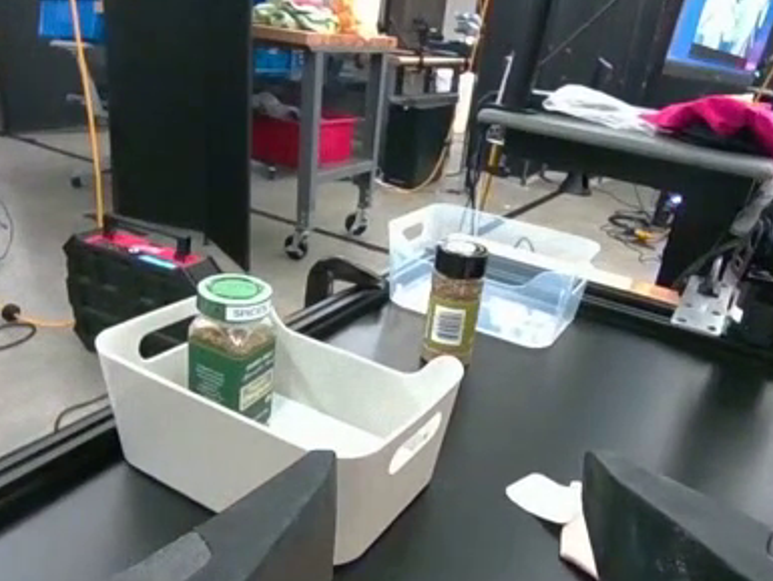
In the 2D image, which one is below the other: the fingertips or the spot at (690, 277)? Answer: The fingertips.
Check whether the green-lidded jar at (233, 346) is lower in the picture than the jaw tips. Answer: No.
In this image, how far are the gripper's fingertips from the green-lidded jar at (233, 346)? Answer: 12.0 inches.
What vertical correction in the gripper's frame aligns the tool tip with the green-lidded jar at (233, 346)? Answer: Down: 2.7 inches.
